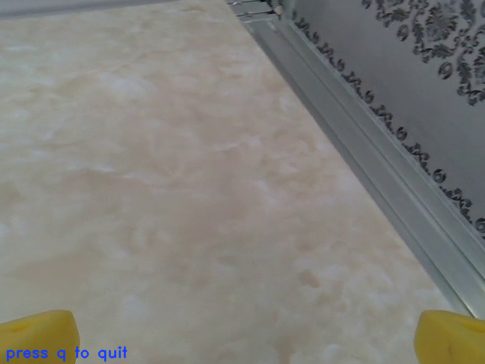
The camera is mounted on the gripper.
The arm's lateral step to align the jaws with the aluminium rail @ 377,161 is 0.115 metres to the right.
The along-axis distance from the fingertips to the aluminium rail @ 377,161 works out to 0.214 metres.
